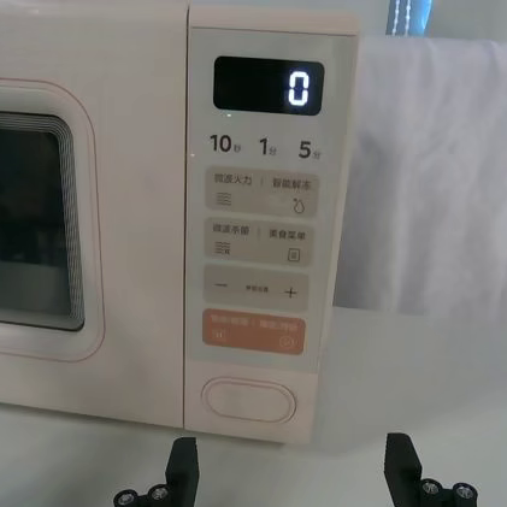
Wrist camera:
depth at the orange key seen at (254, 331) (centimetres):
27
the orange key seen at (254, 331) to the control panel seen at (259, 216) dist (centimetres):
7
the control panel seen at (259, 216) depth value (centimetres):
25
